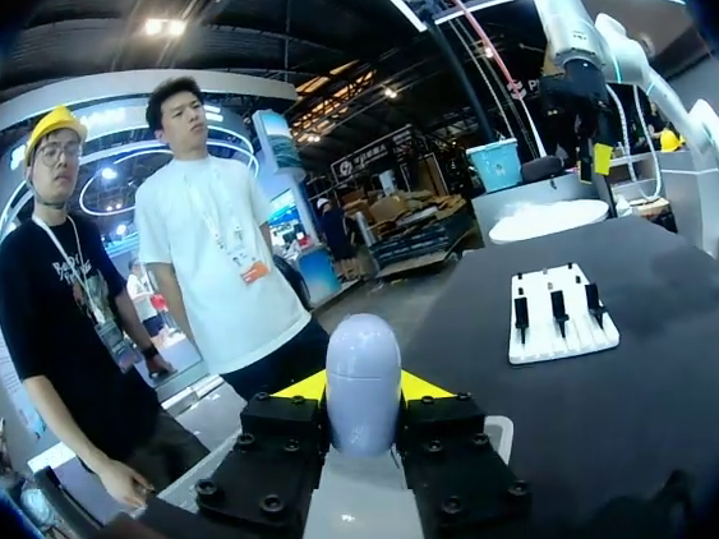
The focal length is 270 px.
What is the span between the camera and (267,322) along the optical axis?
673mm

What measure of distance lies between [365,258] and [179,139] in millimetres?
3570

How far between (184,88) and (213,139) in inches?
127.69

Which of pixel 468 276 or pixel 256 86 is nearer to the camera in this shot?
pixel 468 276

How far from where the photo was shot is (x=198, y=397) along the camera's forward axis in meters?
2.057

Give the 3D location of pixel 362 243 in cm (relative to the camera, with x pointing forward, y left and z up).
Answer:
(415.4, -3.9, 40.5)

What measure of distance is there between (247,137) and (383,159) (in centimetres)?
309.7

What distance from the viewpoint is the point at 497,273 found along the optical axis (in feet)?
1.979

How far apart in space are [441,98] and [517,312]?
21.143 feet

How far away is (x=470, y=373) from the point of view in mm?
299

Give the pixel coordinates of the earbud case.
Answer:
[364,360]

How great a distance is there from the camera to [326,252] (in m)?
3.567

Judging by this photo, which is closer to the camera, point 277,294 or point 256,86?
point 277,294

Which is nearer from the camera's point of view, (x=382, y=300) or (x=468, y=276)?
(x=468, y=276)

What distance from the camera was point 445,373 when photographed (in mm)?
323

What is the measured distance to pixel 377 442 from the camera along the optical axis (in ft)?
0.234

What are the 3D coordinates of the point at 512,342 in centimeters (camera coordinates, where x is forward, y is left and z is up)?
(31.1, -20.6, -9.9)

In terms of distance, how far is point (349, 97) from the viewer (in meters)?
5.334
